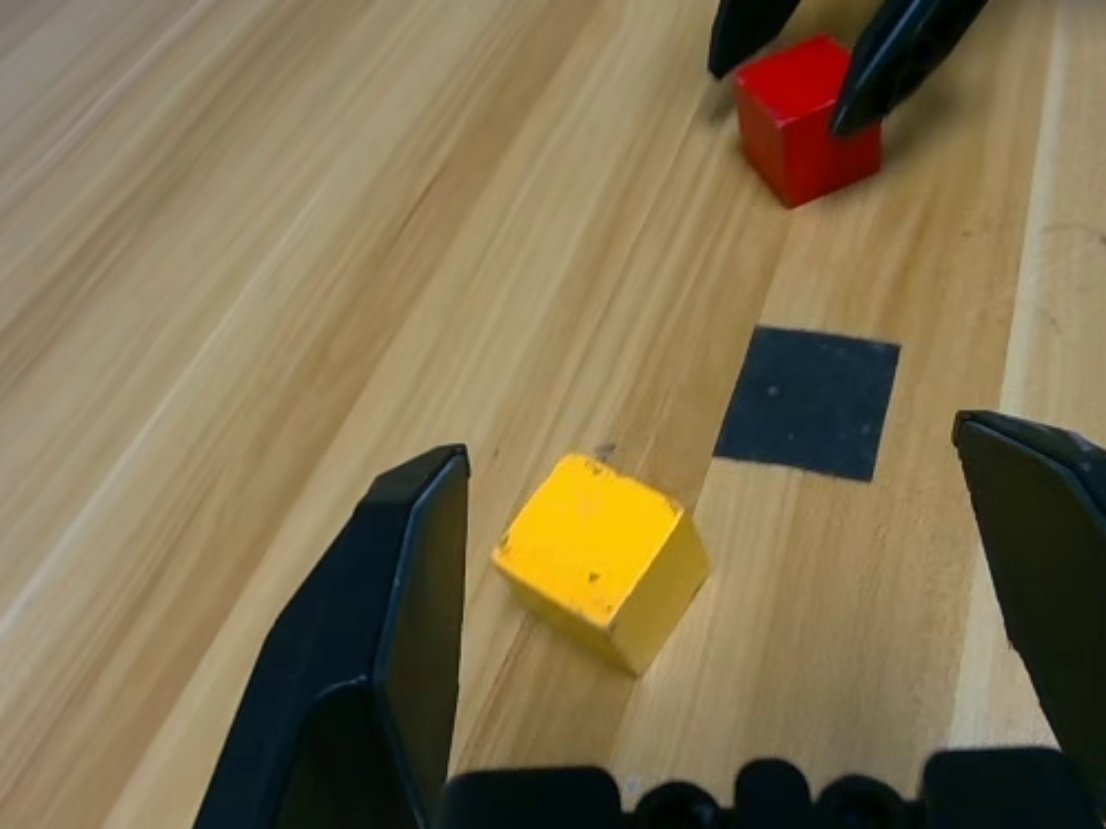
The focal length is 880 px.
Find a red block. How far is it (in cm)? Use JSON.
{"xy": [787, 91], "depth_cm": 30.9}
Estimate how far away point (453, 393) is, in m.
0.307
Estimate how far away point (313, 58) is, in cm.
45.5
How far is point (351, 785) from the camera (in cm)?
7.9
